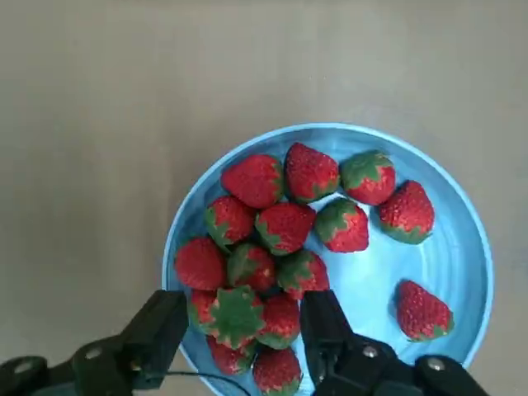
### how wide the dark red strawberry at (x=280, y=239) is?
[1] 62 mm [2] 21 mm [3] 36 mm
3

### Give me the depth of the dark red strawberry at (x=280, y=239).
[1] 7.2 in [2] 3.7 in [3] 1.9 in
1

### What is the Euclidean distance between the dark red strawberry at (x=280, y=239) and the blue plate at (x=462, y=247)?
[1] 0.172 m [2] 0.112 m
2

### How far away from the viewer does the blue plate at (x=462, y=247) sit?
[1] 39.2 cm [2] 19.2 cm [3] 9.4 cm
2

